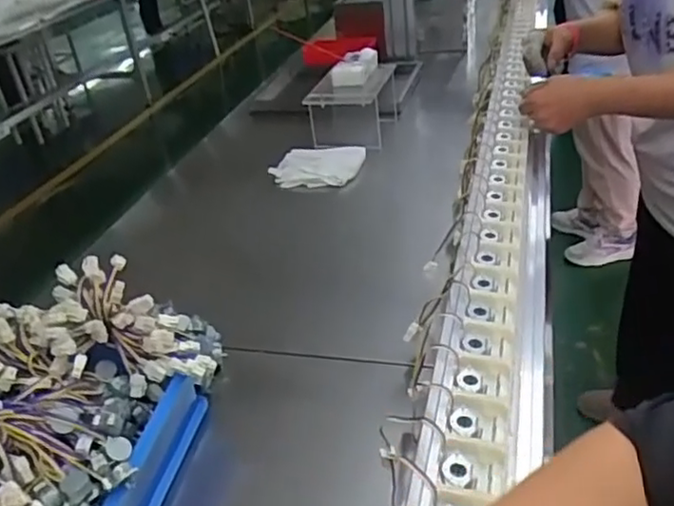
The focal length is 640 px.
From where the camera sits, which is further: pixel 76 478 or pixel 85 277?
pixel 85 277

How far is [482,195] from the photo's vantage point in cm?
87.9

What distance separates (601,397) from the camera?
171.8cm

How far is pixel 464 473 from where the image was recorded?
0.50 m

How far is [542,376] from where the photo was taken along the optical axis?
30.58 inches

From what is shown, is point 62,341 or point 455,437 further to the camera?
point 62,341

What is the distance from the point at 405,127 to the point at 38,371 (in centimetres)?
106.2

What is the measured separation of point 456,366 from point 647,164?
76.4cm

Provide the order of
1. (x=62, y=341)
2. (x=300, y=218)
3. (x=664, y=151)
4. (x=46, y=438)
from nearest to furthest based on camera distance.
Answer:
(x=46, y=438), (x=62, y=341), (x=664, y=151), (x=300, y=218)

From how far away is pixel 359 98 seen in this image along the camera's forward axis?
1359 mm

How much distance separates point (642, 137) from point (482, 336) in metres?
0.69

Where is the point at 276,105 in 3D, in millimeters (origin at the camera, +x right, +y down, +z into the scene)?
(-157, -382, 1659)

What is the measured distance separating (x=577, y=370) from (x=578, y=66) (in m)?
1.04

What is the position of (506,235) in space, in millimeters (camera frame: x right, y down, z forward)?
(209, -22, 795)

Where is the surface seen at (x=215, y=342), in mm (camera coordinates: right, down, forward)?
(-163, 120, 862)

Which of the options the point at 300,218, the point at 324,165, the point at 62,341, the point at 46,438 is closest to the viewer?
the point at 46,438

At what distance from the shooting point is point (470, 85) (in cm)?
178.2

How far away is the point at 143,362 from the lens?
707mm

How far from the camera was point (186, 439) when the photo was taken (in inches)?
30.09

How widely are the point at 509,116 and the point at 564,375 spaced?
1087mm

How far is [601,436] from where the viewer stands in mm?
386

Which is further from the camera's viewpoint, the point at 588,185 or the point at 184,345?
the point at 588,185

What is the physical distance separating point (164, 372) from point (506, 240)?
0.43 m
